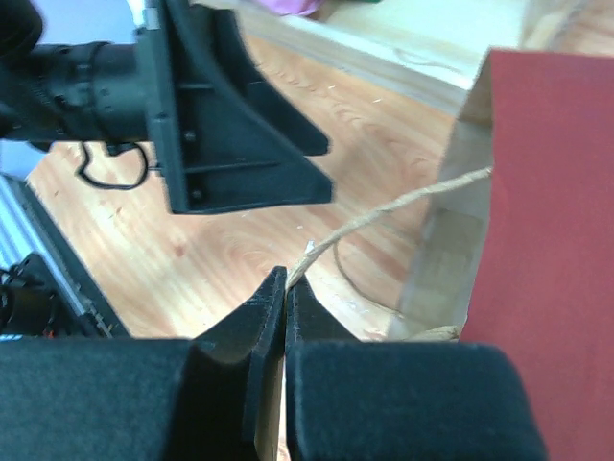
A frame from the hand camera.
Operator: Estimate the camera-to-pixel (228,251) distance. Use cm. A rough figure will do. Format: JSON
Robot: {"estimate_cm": 45}
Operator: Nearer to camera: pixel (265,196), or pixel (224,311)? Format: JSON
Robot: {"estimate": "pixel (265,196)"}
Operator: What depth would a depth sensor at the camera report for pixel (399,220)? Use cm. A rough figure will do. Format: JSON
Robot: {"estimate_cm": 39}
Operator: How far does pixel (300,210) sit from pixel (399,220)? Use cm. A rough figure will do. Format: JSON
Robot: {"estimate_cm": 11}
